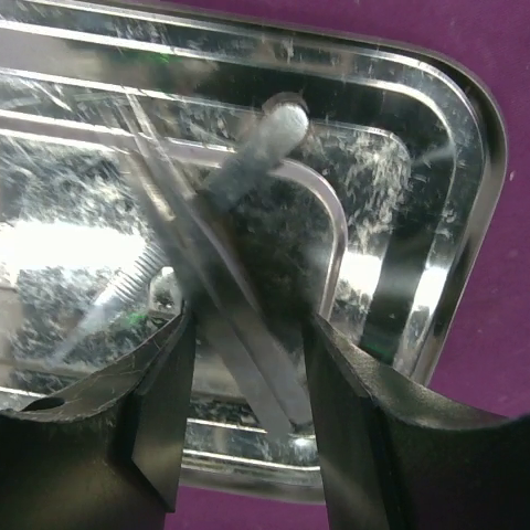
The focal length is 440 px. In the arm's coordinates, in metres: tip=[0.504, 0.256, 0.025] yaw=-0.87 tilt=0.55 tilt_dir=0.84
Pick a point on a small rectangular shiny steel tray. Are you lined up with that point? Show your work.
Small rectangular shiny steel tray: pixel (14, 212)
Going straight down, the gripper lands at: (249, 320)
Gap right in the image ≈ -0.078 m
Gap up in the image ≈ 0.037 m
Image right, in the arm's axes = (cos(yaw), sin(yaw)) = (cos(-0.87), sin(-0.87)) = (0.645, -0.764)
Image up, in the arm's axes = (-sin(yaw), cos(yaw)) = (0.764, 0.645)
Move = gap right × image right + gap up × image up = -0.078 × (0.645, -0.764) + 0.037 × (0.764, 0.645) = (-0.022, 0.083) m
Goal = tip + move = (0.504, 0.256) + (-0.022, 0.083) = (0.482, 0.339) m
Distance to move = √((-0.022)² + 0.083²) = 0.086 m
Lined up (within 0.02 m)? 0.086 ≥ 0.02, so no
